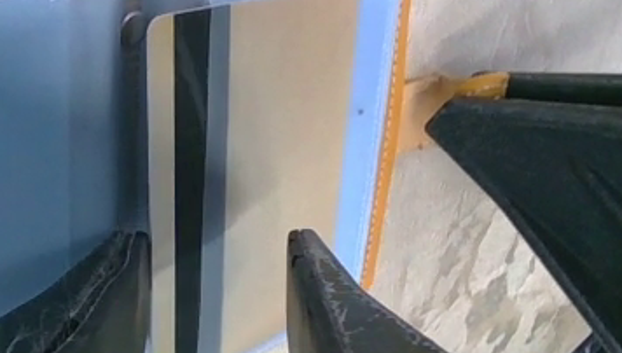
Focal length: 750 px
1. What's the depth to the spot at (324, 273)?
It's roughly 117 mm from the lens.
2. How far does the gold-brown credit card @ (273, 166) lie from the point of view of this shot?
Approximately 169 mm.
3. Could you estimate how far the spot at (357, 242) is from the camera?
Approximately 206 mm.
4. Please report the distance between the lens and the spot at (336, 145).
Estimated at 181 mm.
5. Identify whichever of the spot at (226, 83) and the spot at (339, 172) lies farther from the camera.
The spot at (339, 172) lies farther out.
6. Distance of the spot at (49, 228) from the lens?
Estimated at 139 mm.
